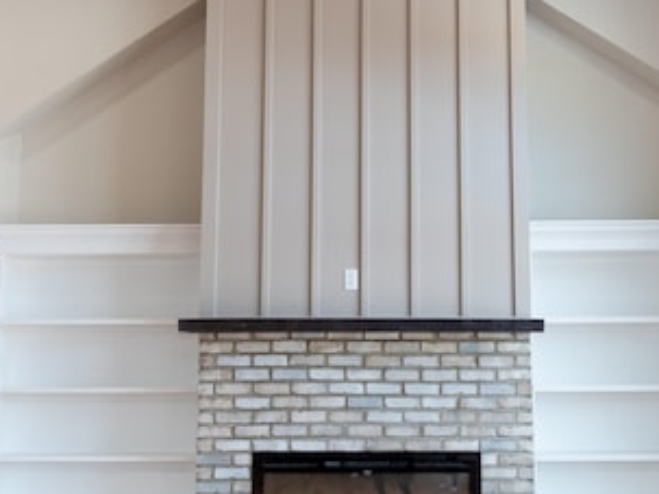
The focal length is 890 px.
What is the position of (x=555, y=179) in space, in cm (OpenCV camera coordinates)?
(135, -40, 526)

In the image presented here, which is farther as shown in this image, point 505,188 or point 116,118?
point 116,118

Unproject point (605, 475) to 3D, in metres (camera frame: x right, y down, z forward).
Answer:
(1.54, 1.27, 4.88)

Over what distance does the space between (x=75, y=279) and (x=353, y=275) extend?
1699mm

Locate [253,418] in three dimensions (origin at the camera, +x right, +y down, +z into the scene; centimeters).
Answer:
(-39, 88, 457)

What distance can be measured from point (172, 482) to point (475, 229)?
219 cm

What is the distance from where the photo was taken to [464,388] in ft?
14.8

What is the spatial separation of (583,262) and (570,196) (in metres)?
0.43

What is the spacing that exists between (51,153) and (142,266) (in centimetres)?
96

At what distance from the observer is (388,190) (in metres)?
4.67

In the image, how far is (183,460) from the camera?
15.7 ft

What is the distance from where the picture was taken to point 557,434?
493cm

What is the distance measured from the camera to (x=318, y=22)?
15.8 ft

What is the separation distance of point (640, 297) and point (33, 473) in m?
3.56

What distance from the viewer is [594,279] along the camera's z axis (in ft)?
16.5

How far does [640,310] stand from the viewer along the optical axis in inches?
196

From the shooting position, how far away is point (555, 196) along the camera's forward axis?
5.24 meters

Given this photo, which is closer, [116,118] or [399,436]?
[399,436]

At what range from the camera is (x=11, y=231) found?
16.3ft

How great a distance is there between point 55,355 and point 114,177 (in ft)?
3.64
